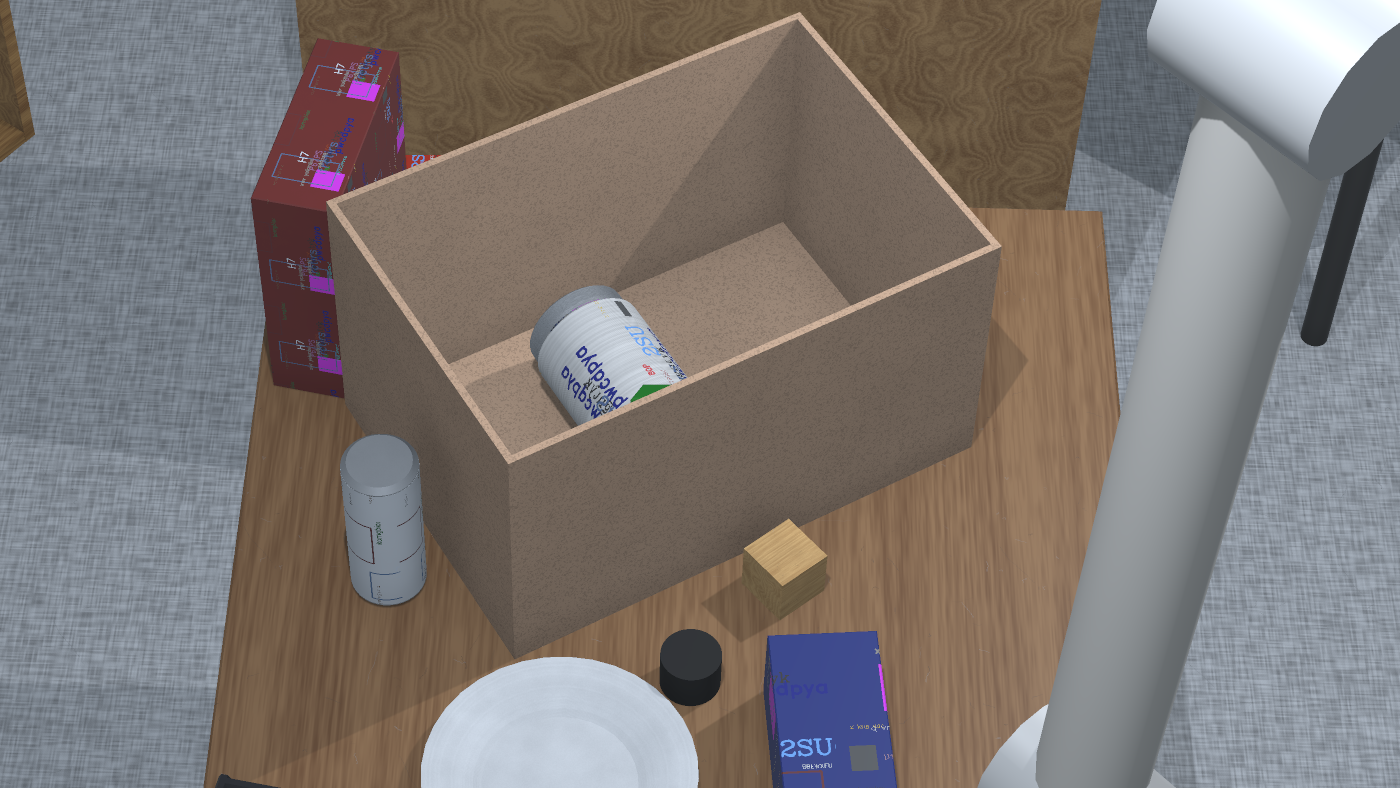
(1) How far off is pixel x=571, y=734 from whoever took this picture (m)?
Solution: I'd say 2.13 metres.
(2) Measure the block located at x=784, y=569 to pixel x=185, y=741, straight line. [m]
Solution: Estimated: 0.92 metres.
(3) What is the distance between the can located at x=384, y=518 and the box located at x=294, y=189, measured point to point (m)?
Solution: Close to 0.24 metres.
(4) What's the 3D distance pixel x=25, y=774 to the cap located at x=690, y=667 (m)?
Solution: roughly 0.97 metres
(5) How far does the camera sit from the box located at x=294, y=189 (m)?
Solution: 2.17 metres or so.
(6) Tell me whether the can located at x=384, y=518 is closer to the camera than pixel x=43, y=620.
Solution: Yes
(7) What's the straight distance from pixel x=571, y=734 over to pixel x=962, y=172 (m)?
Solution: I get 0.80 metres.
